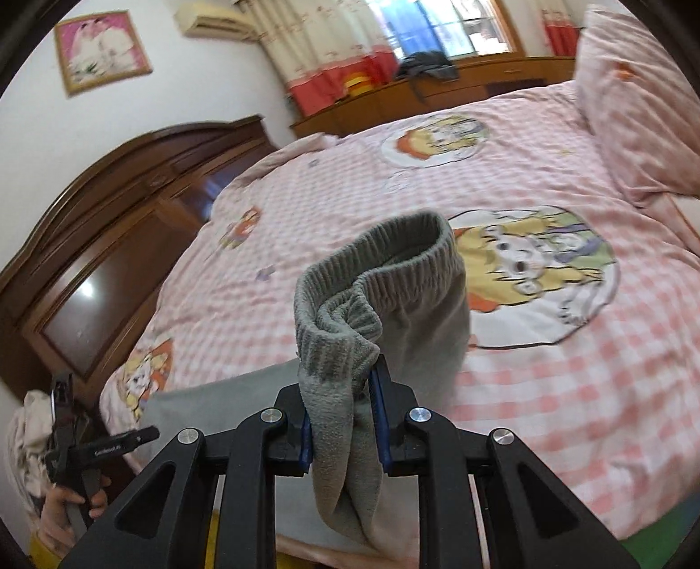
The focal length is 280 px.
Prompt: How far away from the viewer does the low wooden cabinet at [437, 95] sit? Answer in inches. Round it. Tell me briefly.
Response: The low wooden cabinet at [437, 95] is at a depth of 67 inches.

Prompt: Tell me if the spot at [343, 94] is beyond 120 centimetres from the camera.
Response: yes

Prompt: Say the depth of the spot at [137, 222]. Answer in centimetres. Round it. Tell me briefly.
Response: From where the picture was taken, the spot at [137, 222] is about 78 centimetres away.

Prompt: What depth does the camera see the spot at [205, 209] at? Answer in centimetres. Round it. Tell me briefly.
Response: The distance between the lens and the spot at [205, 209] is 103 centimetres.

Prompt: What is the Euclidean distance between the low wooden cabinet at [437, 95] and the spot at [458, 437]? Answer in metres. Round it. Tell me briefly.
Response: Going straight from the low wooden cabinet at [437, 95] to the spot at [458, 437] covers 2.31 metres.

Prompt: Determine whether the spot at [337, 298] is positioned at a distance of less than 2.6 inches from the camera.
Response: no

